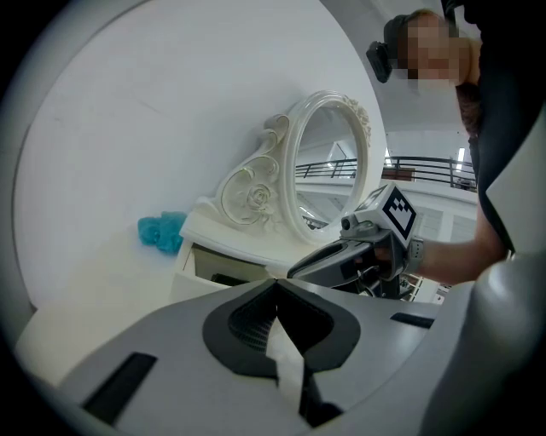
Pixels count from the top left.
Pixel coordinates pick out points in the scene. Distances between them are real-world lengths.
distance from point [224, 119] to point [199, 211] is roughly 23.8 cm
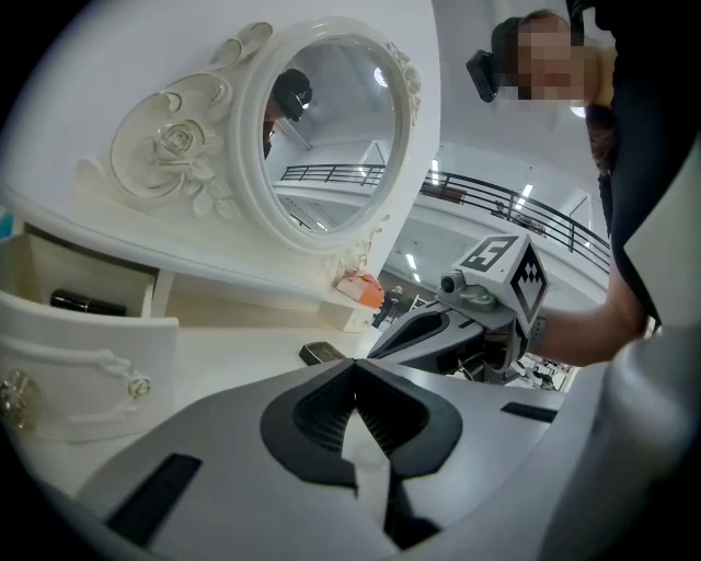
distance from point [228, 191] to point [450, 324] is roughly 32.8 cm
